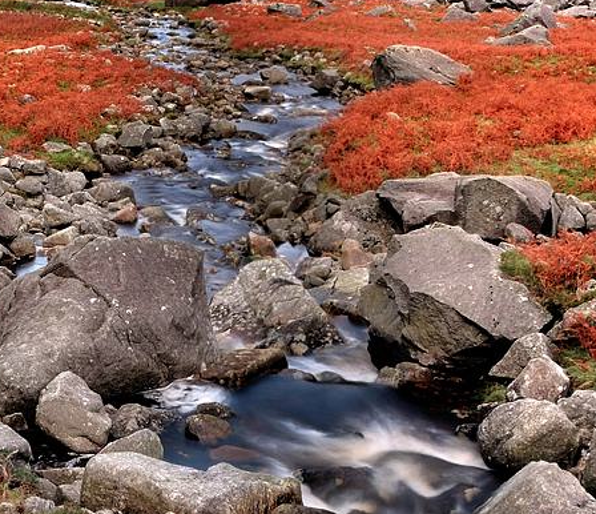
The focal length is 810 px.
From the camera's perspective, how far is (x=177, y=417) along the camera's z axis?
43.8 feet

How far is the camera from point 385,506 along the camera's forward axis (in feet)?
37.9

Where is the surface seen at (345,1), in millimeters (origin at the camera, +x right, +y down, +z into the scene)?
(3337, -17900, 56078)

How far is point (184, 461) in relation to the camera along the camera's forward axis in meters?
12.2

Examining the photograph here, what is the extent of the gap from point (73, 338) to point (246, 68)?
29.1 m

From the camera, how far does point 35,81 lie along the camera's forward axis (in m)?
31.6

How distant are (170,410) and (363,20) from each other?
38375 mm

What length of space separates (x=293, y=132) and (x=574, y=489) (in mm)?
21649

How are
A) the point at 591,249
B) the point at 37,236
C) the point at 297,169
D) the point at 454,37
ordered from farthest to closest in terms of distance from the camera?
the point at 454,37, the point at 297,169, the point at 37,236, the point at 591,249

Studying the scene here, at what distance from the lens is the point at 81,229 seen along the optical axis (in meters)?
21.0

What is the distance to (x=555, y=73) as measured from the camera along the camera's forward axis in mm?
31216

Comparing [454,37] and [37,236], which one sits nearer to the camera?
[37,236]

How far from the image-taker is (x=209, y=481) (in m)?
10.4

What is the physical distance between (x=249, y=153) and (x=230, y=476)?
743 inches

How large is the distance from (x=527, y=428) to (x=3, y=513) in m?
7.18

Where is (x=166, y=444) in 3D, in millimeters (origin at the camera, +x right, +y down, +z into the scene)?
(-2000, 2863, 12534)

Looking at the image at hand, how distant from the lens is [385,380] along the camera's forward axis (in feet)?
48.5

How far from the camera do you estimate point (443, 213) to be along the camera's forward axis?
19151 millimetres

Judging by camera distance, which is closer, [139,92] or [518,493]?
[518,493]

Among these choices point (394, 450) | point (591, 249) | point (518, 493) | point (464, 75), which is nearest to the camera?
point (518, 493)

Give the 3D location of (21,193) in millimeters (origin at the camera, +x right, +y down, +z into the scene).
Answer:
(-7738, -1786, 22993)

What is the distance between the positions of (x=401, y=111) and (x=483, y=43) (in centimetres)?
1451

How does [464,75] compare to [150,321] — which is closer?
[150,321]
